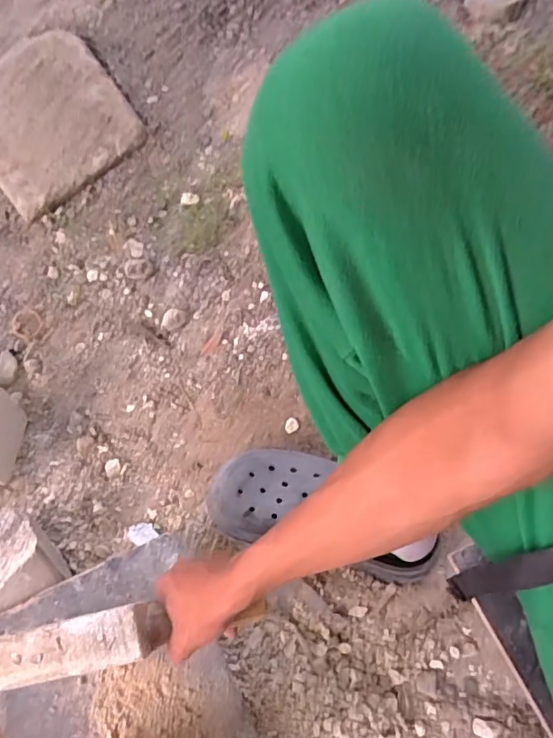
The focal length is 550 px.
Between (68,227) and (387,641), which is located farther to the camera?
(68,227)

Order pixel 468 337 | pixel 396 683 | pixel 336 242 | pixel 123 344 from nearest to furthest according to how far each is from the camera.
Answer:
pixel 336 242, pixel 468 337, pixel 396 683, pixel 123 344

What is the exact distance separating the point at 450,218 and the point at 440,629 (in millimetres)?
501

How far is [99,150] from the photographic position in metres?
0.764

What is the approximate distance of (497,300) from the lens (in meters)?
0.326

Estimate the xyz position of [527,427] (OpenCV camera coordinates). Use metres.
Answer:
(0.130, 0.035, 0.296)

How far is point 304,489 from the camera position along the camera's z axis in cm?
59.1

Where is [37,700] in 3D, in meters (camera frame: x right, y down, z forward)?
(-0.247, 0.340, 0.484)

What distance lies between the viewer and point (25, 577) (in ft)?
1.762

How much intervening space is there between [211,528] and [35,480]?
0.233 meters

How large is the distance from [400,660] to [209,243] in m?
0.578

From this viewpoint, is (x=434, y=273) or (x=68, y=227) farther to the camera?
(x=68, y=227)

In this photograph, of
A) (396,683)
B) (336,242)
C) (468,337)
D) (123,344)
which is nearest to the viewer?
(336,242)

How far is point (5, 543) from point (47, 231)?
0.412m

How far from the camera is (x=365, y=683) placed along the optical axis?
56.9 cm

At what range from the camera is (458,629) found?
0.605m

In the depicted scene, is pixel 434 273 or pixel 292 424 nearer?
pixel 434 273

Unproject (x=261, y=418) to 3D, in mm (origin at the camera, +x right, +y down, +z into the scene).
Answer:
(-21, 70, 690)

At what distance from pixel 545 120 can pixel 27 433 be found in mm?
804

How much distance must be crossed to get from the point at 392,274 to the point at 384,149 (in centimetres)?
6.2

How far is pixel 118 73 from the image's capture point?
31.68 inches

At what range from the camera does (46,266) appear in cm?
74.2

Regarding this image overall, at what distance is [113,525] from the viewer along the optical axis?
630mm
